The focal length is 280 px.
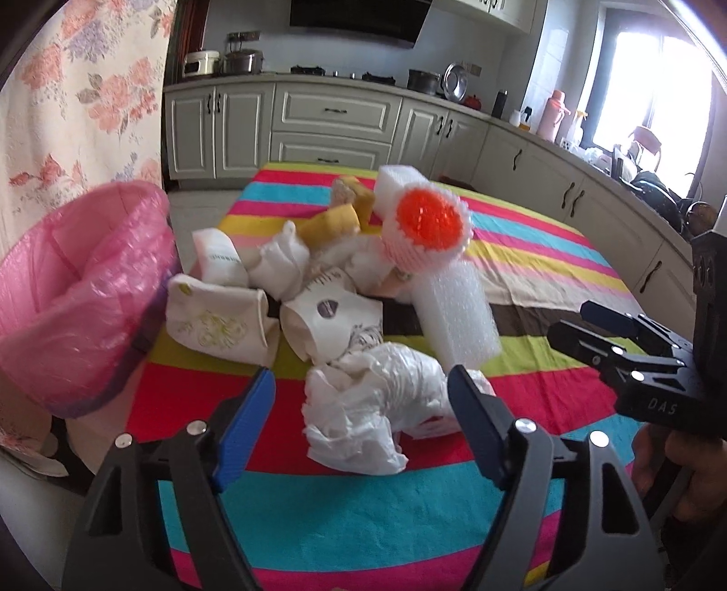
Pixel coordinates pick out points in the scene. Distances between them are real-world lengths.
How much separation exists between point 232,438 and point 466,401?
0.081 metres

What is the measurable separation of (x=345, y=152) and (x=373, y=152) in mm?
172

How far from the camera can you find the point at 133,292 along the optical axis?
14.1cm

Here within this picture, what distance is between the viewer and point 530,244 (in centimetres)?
42.6

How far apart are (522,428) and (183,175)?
2.141 m

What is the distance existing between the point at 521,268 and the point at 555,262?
123 mm

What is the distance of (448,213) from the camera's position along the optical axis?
0.638 feet

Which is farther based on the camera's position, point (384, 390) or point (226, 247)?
point (226, 247)

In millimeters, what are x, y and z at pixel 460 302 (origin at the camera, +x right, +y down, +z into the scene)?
(75, 2, 204)

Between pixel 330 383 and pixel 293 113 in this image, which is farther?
pixel 293 113

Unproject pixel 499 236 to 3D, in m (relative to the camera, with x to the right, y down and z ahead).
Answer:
(0.225, -0.102, 0.412)

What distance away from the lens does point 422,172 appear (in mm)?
1684

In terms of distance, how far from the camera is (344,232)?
246 mm

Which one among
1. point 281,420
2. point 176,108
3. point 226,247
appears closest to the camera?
point 281,420

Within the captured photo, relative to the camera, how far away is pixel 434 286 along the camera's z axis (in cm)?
20.4

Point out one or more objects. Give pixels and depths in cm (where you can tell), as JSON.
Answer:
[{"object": "white foam block", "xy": [456, 313], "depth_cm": 20.0}, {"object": "pink bag", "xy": [77, 291]}, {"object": "crumpled white plastic bag", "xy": [373, 400], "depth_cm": 12.6}]

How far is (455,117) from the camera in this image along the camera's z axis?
4.603 feet

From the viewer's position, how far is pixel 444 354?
0.194 metres
